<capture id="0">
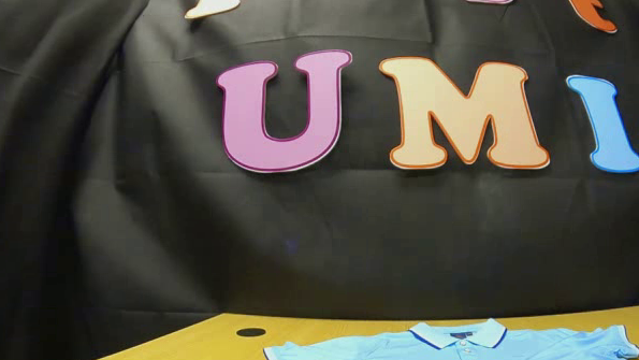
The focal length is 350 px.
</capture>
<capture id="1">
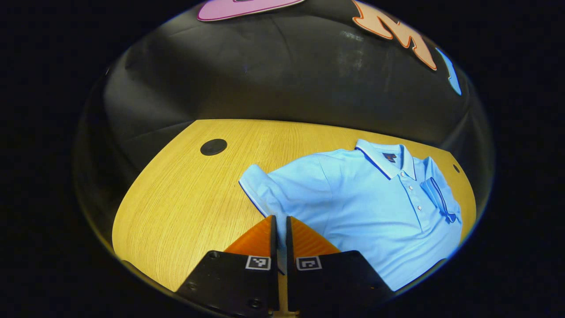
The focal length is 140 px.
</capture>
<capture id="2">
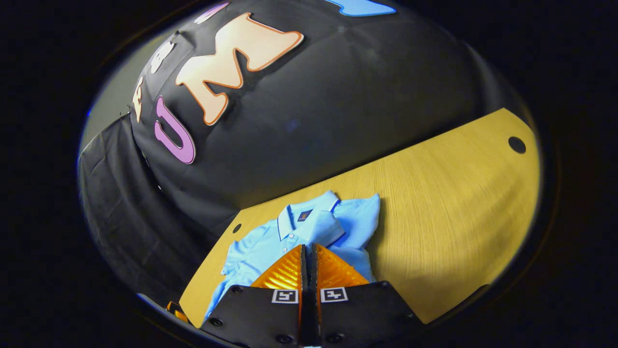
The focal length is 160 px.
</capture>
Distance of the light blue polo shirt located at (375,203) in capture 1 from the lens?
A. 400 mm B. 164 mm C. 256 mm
B
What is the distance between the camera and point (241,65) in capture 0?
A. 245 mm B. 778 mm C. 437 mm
B
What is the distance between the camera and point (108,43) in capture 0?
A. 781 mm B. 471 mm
A
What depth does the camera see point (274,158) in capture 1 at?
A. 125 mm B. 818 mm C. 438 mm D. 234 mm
D
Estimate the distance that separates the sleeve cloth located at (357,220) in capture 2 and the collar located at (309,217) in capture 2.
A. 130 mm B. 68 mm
A
